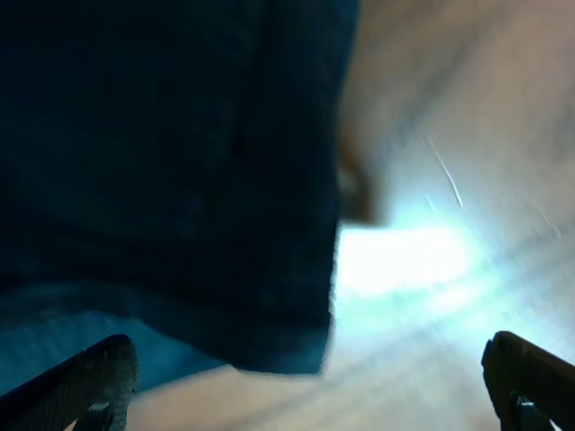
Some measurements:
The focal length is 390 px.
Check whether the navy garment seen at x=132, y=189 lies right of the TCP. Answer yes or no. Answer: No
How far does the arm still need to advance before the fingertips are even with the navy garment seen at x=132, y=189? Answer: 2.8 centimetres
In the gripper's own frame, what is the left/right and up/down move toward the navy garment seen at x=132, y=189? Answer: Left: 4.8 centimetres, then up: 3.2 centimetres
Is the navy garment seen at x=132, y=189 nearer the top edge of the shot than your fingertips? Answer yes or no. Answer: Yes
